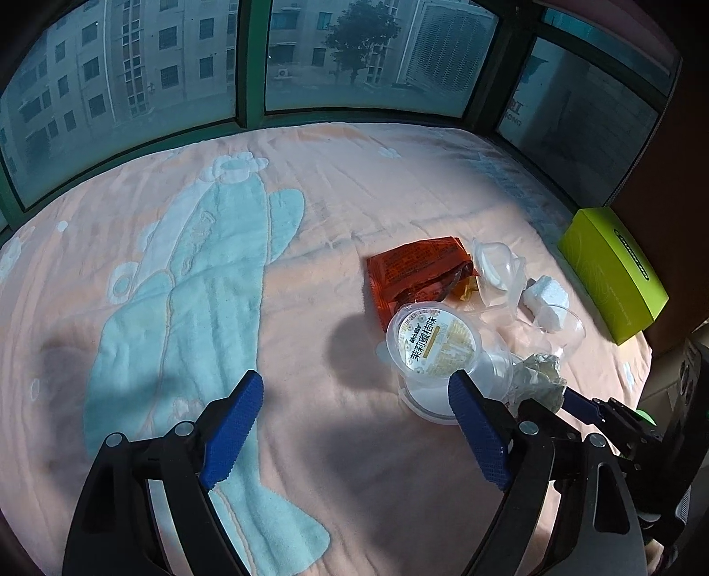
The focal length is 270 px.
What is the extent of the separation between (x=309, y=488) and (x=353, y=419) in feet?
0.203

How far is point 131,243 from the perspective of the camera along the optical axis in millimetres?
238

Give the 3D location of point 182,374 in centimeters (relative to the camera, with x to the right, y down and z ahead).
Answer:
(-13.6, 5.8, 18.1)

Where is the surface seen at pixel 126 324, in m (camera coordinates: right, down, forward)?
(-0.213, 0.022, 0.190)

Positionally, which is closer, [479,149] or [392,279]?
[392,279]

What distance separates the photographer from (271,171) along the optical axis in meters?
0.340

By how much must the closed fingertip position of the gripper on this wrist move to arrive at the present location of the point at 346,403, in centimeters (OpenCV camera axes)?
(-0.5, 4.1, 6.2)

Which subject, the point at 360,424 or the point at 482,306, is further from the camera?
the point at 482,306

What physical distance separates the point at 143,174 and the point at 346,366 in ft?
1.421

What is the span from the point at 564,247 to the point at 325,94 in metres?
0.544

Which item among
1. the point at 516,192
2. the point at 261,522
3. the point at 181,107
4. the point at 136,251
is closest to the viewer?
the point at 261,522

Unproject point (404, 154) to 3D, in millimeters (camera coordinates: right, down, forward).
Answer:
(89, -257, 424)

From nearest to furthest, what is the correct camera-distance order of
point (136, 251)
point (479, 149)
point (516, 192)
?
1. point (136, 251)
2. point (516, 192)
3. point (479, 149)

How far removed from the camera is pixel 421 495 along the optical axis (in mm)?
159

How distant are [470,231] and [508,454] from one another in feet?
1.044

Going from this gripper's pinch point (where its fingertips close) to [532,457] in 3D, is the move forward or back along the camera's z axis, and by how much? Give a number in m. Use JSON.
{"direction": "back", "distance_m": 0.075}

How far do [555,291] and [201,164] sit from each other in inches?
20.48

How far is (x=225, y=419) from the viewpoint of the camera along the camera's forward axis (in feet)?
0.256

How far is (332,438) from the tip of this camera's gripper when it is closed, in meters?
0.079

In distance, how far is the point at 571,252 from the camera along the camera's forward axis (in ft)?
1.108

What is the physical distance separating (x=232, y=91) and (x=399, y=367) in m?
0.534

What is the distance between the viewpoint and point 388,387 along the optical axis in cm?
20.4

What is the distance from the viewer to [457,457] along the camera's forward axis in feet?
0.582

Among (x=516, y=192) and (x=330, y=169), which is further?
(x=516, y=192)

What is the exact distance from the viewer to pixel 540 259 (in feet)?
1.092

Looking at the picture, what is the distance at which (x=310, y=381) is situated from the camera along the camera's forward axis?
19.8 centimetres

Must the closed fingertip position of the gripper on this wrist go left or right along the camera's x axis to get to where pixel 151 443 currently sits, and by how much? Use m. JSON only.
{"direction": "left", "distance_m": 0.065}
